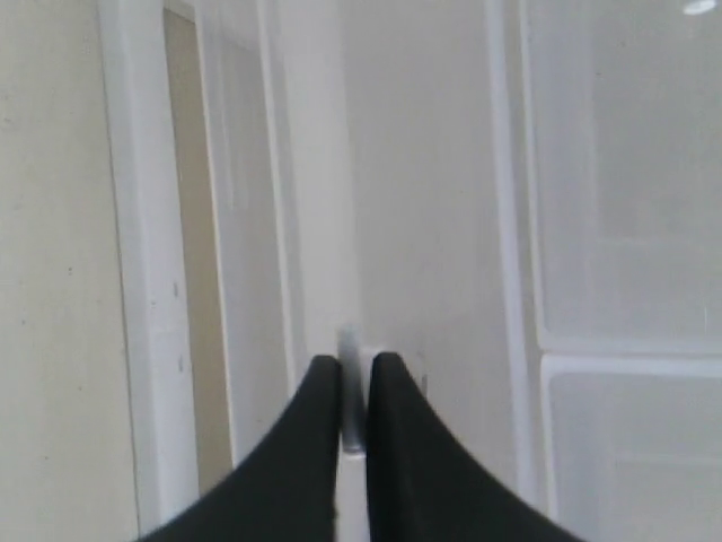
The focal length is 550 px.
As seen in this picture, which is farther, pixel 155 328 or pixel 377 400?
pixel 155 328

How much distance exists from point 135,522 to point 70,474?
0.119 ft

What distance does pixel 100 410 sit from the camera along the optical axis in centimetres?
18.5

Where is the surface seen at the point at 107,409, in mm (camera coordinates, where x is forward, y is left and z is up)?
(188, 84, -54)

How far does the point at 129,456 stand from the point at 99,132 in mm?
112

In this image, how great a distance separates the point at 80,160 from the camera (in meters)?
0.183

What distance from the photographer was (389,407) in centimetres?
9.2

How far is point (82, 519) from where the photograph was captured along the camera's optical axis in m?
0.176

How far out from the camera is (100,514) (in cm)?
18.3

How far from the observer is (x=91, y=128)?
188 mm

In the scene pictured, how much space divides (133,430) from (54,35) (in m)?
0.134

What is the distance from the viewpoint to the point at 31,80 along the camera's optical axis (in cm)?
16.8

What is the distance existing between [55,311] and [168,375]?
0.170 ft

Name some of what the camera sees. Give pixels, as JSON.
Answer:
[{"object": "small white tab handle", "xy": [351, 344]}]

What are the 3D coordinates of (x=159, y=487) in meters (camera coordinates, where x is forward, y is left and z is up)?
(0.206, 0.073, -0.088)

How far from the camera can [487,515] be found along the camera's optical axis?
0.212ft

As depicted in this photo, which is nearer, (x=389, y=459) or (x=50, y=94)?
(x=389, y=459)
